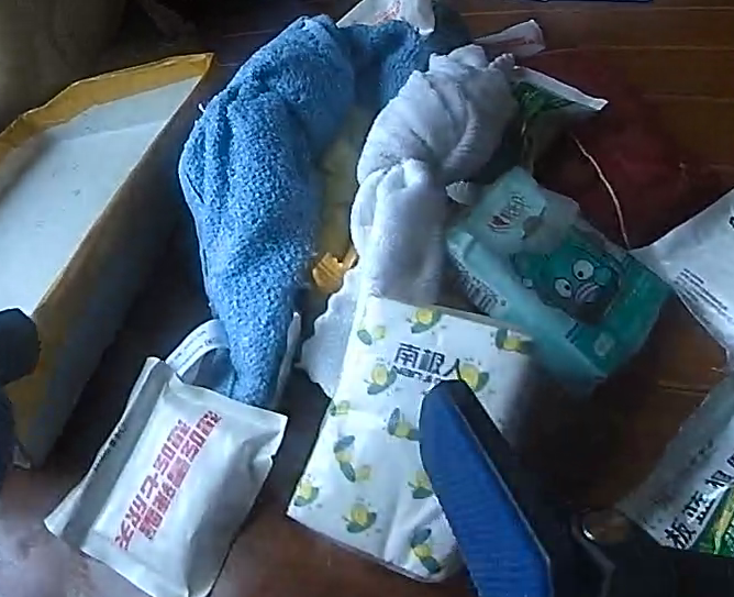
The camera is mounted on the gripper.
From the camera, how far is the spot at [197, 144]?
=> 27 centimetres.
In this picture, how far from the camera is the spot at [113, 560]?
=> 22 centimetres.
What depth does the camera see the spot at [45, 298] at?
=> 25 centimetres.
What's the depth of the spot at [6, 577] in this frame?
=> 22 centimetres.
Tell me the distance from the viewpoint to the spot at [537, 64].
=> 36 centimetres.
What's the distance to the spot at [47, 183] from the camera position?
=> 43 centimetres.
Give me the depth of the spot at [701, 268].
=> 24 centimetres.
